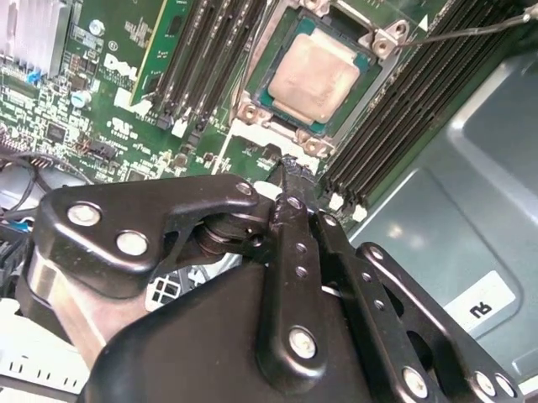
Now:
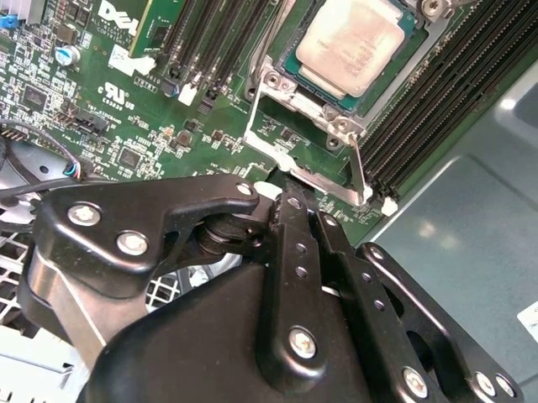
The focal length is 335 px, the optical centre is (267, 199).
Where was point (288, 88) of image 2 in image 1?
[265, 117]
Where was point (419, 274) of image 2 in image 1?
hidden
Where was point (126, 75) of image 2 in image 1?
[129, 112]
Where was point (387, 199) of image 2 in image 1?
[357, 207]
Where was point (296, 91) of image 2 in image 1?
[271, 119]
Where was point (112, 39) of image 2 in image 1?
[116, 84]
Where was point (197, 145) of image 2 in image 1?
[191, 165]
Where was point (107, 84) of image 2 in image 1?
[114, 119]
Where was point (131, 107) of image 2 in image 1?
[135, 137]
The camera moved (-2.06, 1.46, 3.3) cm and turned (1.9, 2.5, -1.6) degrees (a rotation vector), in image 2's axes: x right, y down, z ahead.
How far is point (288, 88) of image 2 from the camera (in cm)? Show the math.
Same point in image 1: (265, 117)
Lens distortion: small
Without the rotation = (265, 117) rotated by (-1.9, -2.5, 1.6) degrees = (253, 128)
Parallax in y = 128 − 88 = 40 px
Pixels from centre = 128 − 199 = -71 px
Depth = (focal length × move down − pixels from centre × move ahead) ÷ parallax = (335 × 1.46 − (-71) × 3.3) ÷ 40 = (489.1 − (-234.3)) ÷ 40 = 723.4 ÷ 40 = 18.1 cm
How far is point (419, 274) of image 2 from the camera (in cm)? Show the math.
Same point in image 1: hidden, so can't triangulate
Depth by eye ≈ 18.2 cm
